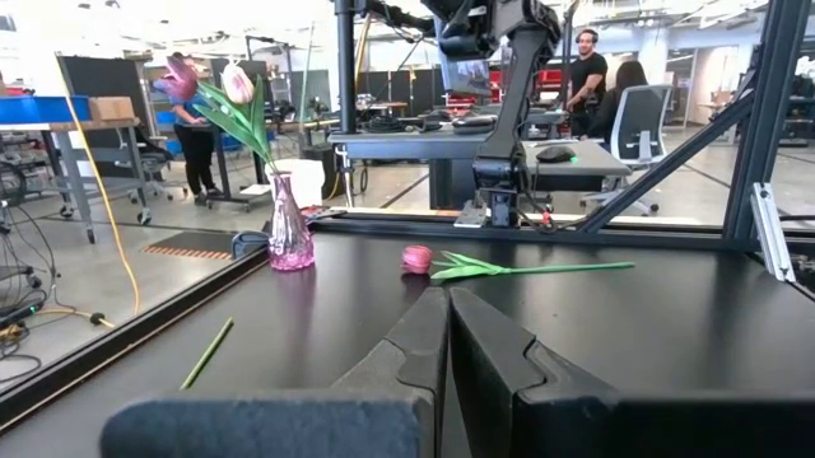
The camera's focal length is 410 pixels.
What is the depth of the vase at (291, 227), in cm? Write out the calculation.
True size ≈ 12.2 cm
Edge pixels: (291, 188), (291, 270)
Size in the image = 270 − 188 = 82 px
Distance = focal length × true size / size in the image = 410 × 12.2 / 82 = 61.0 cm
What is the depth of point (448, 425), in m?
0.315
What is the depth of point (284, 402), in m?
0.036
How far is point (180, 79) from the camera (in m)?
0.496
